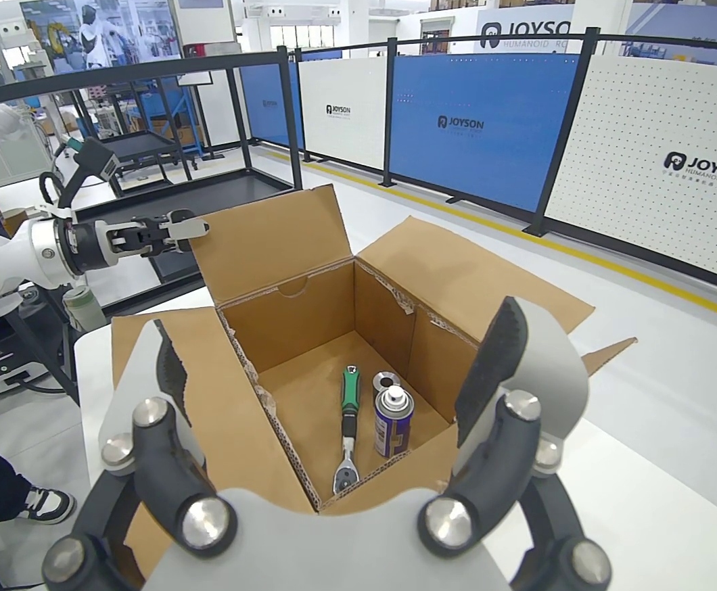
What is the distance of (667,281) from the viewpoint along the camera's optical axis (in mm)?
1877

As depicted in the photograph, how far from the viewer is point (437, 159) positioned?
278.3 cm

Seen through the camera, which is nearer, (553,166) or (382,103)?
(553,166)

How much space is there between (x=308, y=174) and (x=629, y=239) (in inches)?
109.77

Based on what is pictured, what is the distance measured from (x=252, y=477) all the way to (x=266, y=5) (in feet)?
18.338

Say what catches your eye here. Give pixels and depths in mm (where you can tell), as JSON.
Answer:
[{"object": "small metal ring", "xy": [386, 379]}, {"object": "green-handled ratchet wrench", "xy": [347, 423], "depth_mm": 435}, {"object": "box", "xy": [278, 246], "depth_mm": 468}, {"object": "upright spray can", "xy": [391, 420], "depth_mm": 360}]

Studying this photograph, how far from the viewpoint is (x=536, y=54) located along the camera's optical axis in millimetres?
1945

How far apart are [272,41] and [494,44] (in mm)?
3365

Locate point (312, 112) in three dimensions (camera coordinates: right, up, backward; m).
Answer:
(-0.540, 2.008, -3.534)

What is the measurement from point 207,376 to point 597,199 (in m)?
2.470

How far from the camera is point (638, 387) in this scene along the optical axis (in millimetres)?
1314

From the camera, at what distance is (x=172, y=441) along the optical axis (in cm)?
7.1

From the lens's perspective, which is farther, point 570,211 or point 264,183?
point 570,211

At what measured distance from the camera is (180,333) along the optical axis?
14.58 inches

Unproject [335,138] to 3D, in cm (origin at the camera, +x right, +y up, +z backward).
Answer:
(-28.1, 166.8, -348.5)

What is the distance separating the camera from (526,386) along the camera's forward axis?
83 mm

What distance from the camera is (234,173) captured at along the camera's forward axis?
1.096 meters

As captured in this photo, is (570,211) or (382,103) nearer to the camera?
(570,211)
